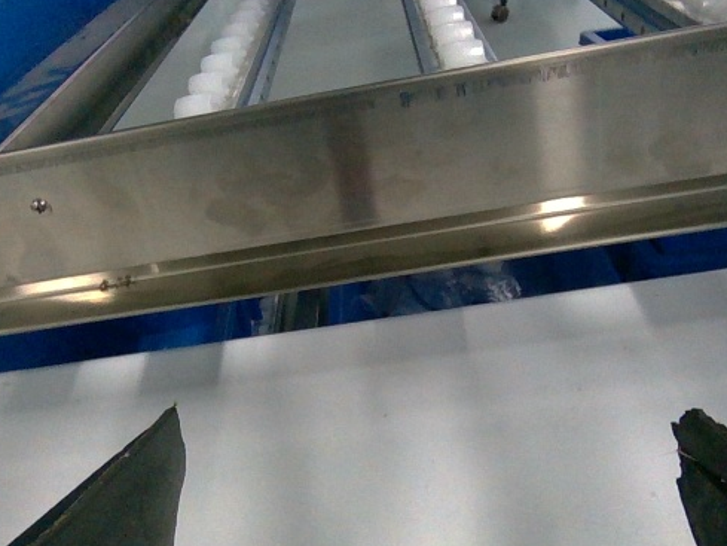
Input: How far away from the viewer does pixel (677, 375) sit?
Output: 32.6 centimetres
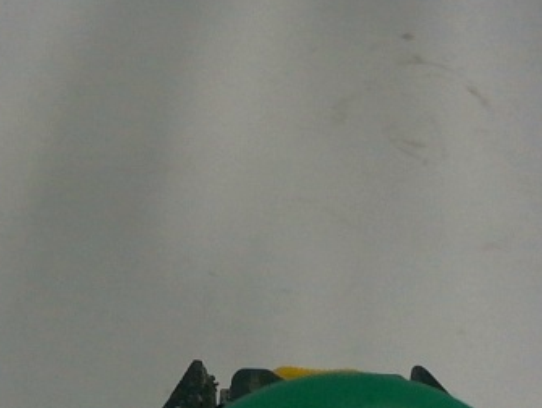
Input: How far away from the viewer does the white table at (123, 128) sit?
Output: 31.5 centimetres
